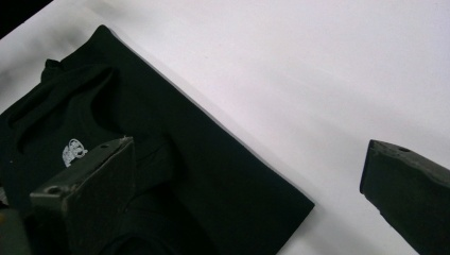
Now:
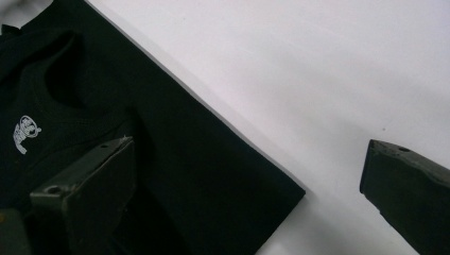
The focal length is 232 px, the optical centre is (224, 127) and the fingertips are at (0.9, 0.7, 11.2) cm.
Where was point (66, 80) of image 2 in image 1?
[105, 108]
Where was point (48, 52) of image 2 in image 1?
[91, 85]
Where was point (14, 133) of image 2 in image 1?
[63, 153]
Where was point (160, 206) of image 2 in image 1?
[194, 217]
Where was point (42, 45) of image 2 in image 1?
[87, 79]
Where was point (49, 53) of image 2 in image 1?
[92, 86]
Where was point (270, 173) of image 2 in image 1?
[284, 188]
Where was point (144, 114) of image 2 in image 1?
[177, 139]
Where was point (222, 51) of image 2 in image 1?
[241, 86]
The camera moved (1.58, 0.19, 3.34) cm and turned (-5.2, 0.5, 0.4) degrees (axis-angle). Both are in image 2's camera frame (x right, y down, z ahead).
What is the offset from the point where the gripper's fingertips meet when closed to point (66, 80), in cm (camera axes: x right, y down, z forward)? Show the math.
Match in image 1: (105, 108)
Lens distortion: small
With the camera's turn undone = (105, 108) rotated by (5.2, -0.5, -0.4) degrees = (101, 87)
Parallax in x = 101 - 66 = 35 px
Pixels from centre = 101 - 224 = -123 px
Depth = (focal length * move right - pixels from centre * move ahead) / parallax = (232 * 1.58 - (-123) * 3.34) / 35 = (366.56 - (-410.82)) / 35 = 777.38 / 35 = 22.2 cm
Right of the camera: about -15.3 cm
Down from the camera: about -4.6 cm
From the fingertips = (right, down, depth) - fingertips = (-15.3, -4.6, 22.2) - (0.9, 0.7, 11.2) = (-16.2, -5.3, 11.0) cm
Between the fingers? no
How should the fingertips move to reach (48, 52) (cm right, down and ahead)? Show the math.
Match in image 1: (91, 85)
Lens distortion: small
With the camera's turn undone = (91, 85) rotated by (5.2, -0.5, -0.4) degrees = (85, 64)
Parallax in x = 85 - 48 = 37 px
Pixels from centre = 85 - 224 = -139 px
Depth = (focal length * move right - pixels from centre * move ahead) / parallax = (232 * 1.58 - (-139) * 3.34) / 37 = (366.56 - (-464.26)) / 37 = 830.82 / 37 = 22.5 cm
Right of the camera: about -17.3 cm
Down from the camera: about -7.4 cm
From the fingertips = (right, down, depth) - fingertips = (-17.3, -7.4, 22.5) - (0.9, 0.7, 11.2) = (-18.2, -8.1, 11.3) cm
Between the fingers? no
